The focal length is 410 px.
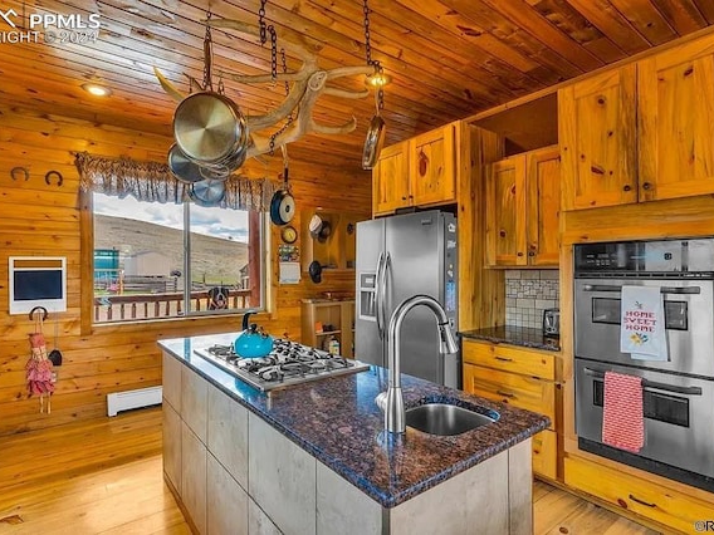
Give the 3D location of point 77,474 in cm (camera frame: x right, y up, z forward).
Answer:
(-183, -135, 265)

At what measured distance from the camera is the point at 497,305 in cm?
330

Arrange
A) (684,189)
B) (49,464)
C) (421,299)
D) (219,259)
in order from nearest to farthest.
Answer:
(421,299)
(684,189)
(49,464)
(219,259)

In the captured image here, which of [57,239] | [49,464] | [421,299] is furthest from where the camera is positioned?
[57,239]

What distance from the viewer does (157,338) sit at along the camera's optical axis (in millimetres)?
3909

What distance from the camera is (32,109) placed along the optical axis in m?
3.32

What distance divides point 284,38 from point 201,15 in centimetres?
83

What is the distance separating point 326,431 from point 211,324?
3339 mm

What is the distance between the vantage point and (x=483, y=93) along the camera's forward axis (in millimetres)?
3200

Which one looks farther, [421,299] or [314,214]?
[314,214]

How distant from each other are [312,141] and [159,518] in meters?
3.47

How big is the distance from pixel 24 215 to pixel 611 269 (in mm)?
4228

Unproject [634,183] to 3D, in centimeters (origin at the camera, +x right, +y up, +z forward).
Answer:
(143, 43, 218)

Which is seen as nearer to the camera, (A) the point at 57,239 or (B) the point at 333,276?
(A) the point at 57,239

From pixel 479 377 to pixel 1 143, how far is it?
408 centimetres

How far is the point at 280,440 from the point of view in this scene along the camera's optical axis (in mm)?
1302

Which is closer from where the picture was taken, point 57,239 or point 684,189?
point 684,189

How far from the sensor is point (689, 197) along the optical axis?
202 centimetres

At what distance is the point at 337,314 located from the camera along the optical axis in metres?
5.08

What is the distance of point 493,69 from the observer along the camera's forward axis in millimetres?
2802

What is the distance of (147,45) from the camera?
2.41m

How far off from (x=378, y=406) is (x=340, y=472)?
40cm

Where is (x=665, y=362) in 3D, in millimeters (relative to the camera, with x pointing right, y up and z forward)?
(1485, -458, 2035)
